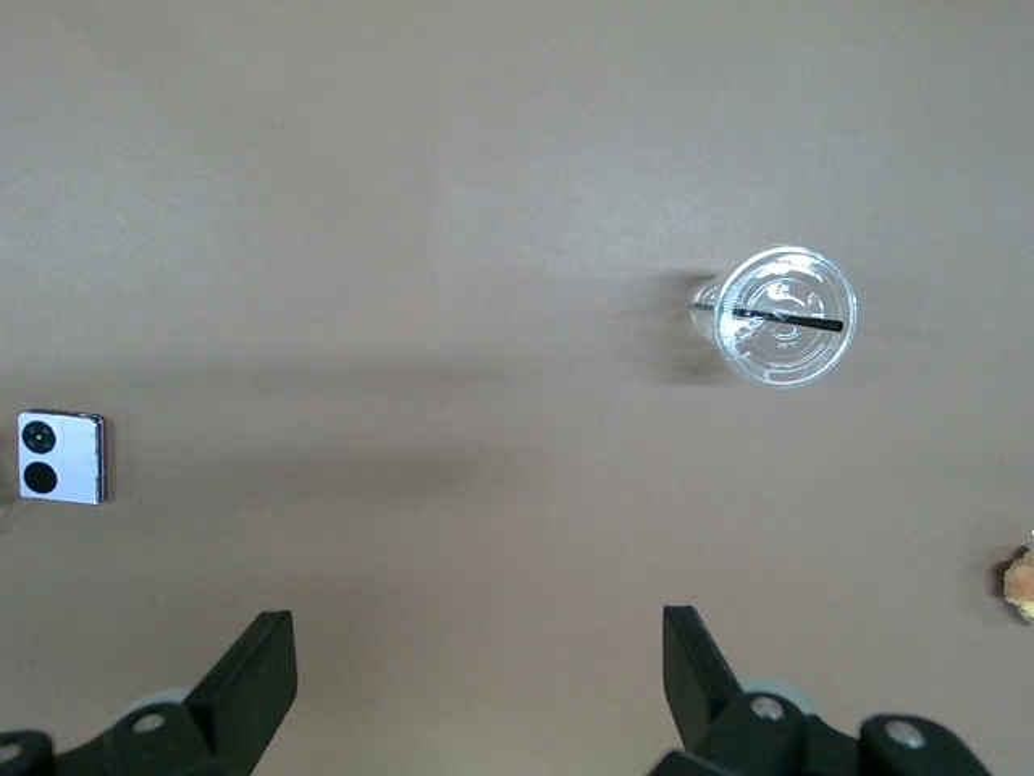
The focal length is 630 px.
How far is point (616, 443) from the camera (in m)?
0.589
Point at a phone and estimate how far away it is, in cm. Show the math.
Location: (63, 458)
Endpoints: (61, 413), (61, 501)
Size in the image = 501 - 413 = 88 px
Actual size ~ 8.7 cm
Distance from the camera = focal length * actual size / size in the image = 630 * 8.7 / 88 = 62.3 cm
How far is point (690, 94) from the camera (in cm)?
53.6
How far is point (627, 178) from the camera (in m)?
0.549
